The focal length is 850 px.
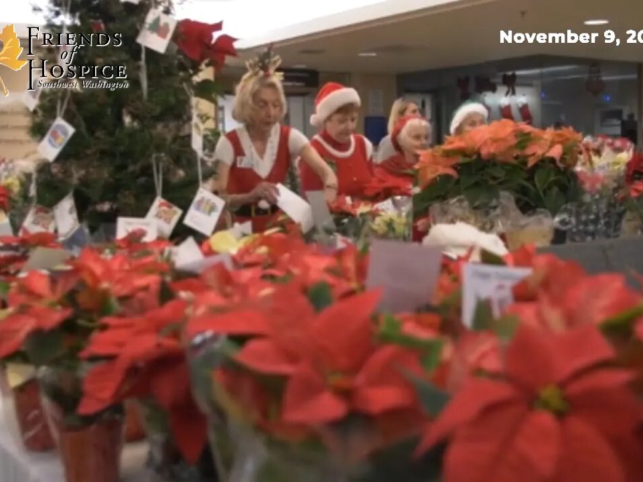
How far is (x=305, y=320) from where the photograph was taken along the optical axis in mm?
714

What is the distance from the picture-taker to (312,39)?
848 cm

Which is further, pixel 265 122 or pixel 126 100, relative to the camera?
pixel 265 122

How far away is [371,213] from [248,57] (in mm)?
6965

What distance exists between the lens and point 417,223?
251 cm

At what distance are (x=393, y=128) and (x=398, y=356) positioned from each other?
4494 millimetres

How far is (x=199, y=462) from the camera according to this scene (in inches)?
38.6

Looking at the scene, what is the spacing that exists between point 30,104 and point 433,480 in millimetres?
1724

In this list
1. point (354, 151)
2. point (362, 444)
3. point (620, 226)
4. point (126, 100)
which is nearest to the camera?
point (362, 444)

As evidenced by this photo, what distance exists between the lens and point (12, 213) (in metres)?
3.35

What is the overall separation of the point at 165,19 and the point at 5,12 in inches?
242

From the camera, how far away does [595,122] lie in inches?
443

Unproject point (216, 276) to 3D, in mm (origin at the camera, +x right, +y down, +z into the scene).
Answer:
(-121, 40, 980)

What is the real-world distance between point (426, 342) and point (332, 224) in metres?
1.20

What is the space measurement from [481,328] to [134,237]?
104 centimetres

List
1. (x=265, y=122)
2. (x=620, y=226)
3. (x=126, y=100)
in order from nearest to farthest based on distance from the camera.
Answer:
(x=126, y=100), (x=620, y=226), (x=265, y=122)

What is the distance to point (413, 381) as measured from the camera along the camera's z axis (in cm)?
63

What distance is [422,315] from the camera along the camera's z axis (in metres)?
0.83

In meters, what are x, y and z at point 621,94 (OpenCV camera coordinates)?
(4.00, -1.95, 11.19)

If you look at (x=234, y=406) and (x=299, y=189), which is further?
(x=299, y=189)

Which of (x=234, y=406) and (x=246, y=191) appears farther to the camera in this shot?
(x=246, y=191)

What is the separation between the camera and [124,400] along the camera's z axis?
96cm

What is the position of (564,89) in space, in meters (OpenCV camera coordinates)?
(3.24, -2.02, 11.17)
